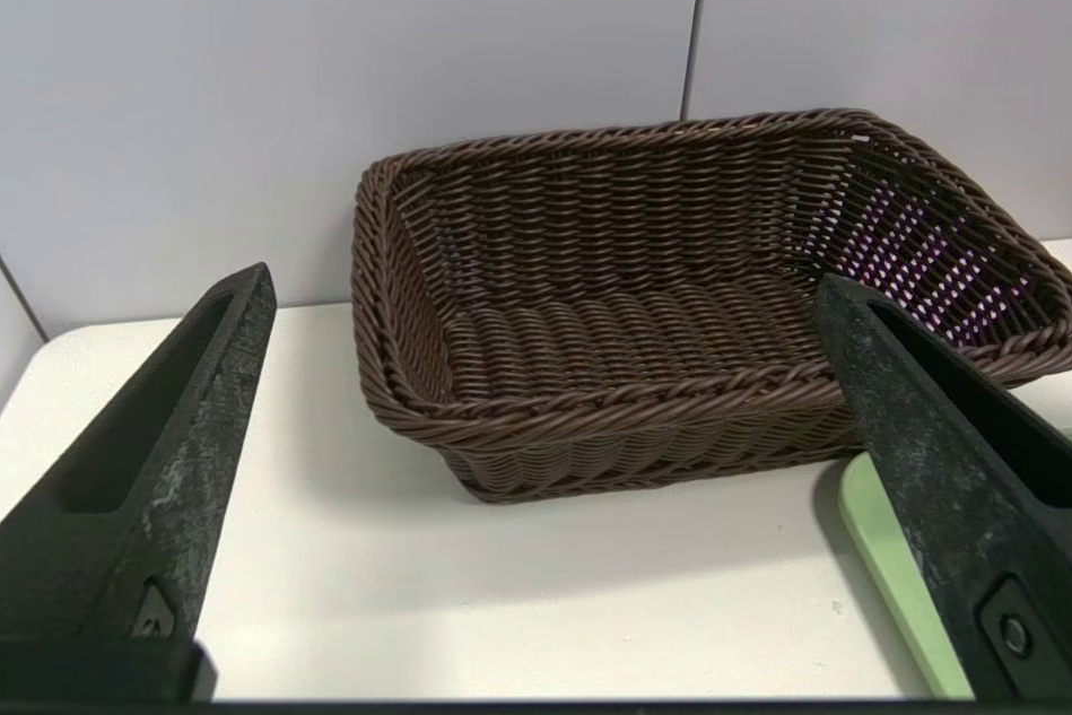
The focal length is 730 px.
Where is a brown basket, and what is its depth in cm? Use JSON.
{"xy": [590, 264], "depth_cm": 43.8}
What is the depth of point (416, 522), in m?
0.344
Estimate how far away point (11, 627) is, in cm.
6.0
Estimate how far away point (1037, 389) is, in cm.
38.8
